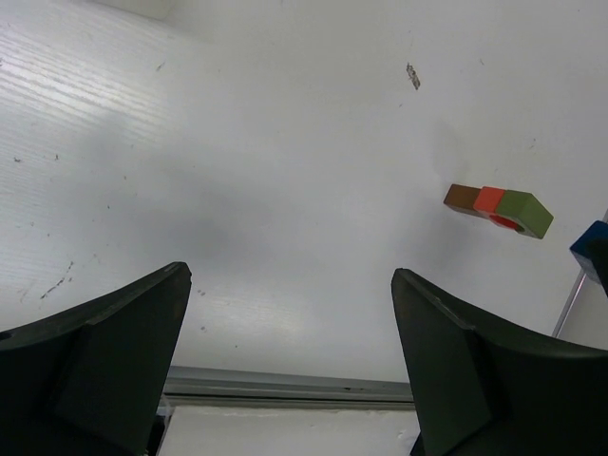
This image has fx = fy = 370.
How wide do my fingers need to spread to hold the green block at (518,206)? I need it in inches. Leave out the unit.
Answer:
1.3
